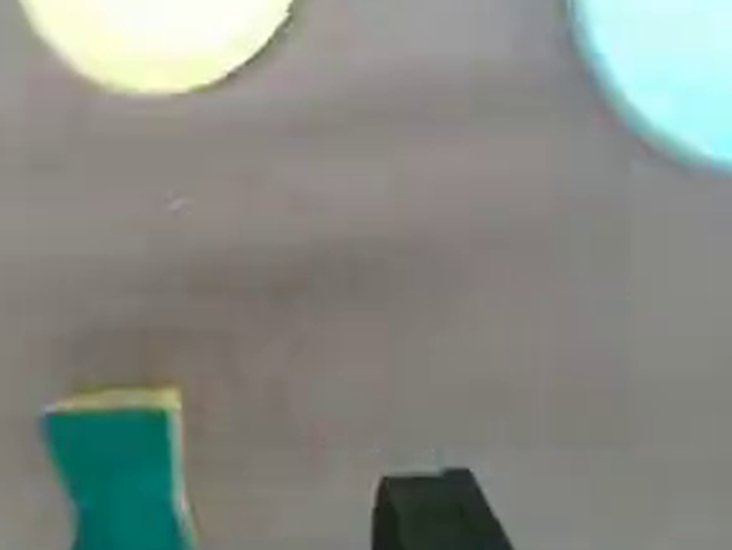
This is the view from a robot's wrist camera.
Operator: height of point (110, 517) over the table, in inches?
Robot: 1.2
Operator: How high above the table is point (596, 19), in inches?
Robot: 0.6
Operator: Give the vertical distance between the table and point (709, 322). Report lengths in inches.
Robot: 0.0
